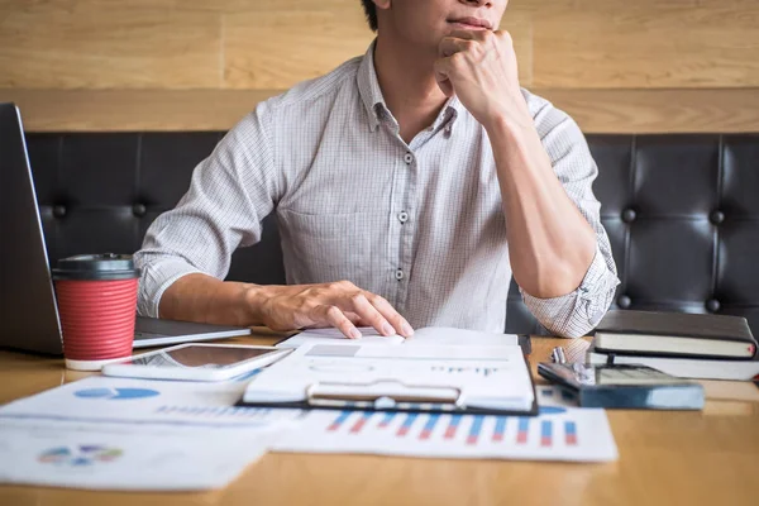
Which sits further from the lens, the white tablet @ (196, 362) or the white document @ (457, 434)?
the white tablet

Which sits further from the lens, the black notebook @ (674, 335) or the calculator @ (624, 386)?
the black notebook

